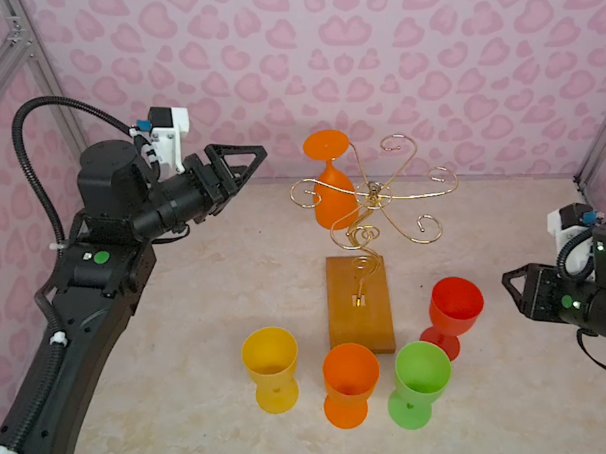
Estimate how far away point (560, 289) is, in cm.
60.4
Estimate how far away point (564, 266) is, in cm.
58.4
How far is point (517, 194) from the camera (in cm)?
120.4
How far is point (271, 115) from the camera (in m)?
1.12
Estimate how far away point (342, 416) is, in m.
0.87
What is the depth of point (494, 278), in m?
0.71
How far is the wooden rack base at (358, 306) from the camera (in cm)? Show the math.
Edge pixels: (327, 307), (389, 304)
Actual size ≈ 12.2 cm
Size in the image = √((389 - 327)² + (307 - 304)²) = 62 px
Focal length ≈ 510 px
Depth = focal length · actual size / size in the image = 510 · 12.2 / 62 = 100.4 cm
